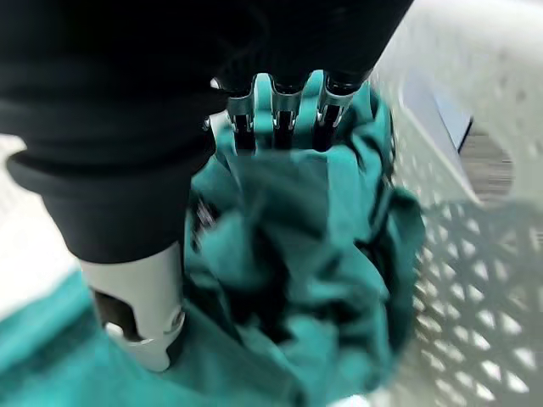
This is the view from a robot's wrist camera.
Input: Distance, the spot at pixel x=68, y=97 to the spot at pixel x=119, y=205, in m? Digits only.
Output: 0.024
Input: What's the as-the-crow-flies distance from the spot at pixel x=244, y=119 to the spot at pixel x=363, y=385, in m? Digits only.
Output: 0.150
Input: Ranking the spot at pixel x=103, y=322 and the spot at pixel x=119, y=205 by distance from the camera, which comes out farther?
Output: spot at pixel x=103, y=322
Input: Now determine: the spot at pixel x=68, y=97 or the spot at pixel x=33, y=330, which is farther from the camera?
Output: spot at pixel x=33, y=330
Input: So how far away from us is the spot at pixel x=363, y=385 in this picture, in m? Digits only.
Output: 0.139
Input: depth from camera for the spot at pixel x=244, y=119
(Unit: m) Digits only.
Output: 0.133
